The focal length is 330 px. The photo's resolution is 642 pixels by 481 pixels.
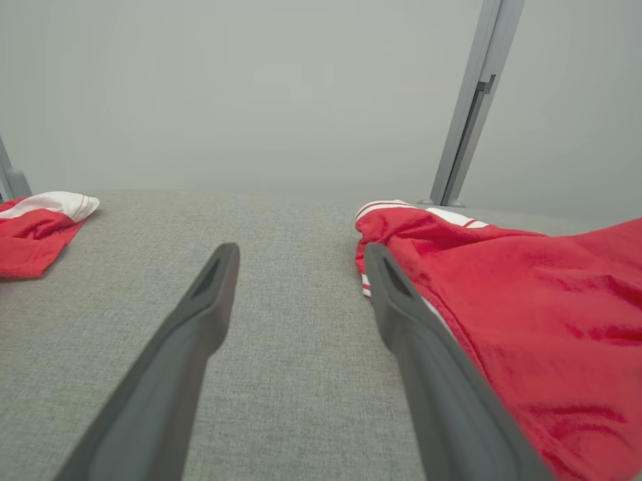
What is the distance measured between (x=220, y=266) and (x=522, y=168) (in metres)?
0.782

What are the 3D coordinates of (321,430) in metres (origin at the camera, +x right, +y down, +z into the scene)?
(0.000, 0.104, 0.181)

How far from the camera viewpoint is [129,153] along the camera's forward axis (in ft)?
2.323

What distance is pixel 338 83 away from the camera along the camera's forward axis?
0.616 m

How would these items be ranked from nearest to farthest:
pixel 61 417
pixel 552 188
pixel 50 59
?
pixel 61 417
pixel 50 59
pixel 552 188

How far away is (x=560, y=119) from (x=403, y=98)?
31.9 centimetres

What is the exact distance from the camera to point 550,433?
159 mm

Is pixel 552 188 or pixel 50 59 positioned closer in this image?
pixel 50 59

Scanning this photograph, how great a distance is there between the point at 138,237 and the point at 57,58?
567 millimetres

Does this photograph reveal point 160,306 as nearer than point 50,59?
Yes

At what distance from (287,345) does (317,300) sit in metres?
0.048

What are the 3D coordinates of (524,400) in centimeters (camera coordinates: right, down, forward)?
(10.2, 8.0, 16.6)

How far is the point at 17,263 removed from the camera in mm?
258

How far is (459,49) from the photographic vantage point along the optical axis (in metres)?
0.579

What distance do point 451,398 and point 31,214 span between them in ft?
1.332

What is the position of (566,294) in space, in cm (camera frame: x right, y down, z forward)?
(17.8, 4.0, 24.0)

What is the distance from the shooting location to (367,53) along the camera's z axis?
23.05 inches

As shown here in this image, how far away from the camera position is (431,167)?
2.302 ft

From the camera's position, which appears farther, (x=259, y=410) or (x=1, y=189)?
(x=1, y=189)

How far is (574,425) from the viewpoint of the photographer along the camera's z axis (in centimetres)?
15.8

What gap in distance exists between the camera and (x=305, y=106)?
0.641 m

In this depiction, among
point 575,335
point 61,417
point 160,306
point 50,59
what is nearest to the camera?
point 61,417

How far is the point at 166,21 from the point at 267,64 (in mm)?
196
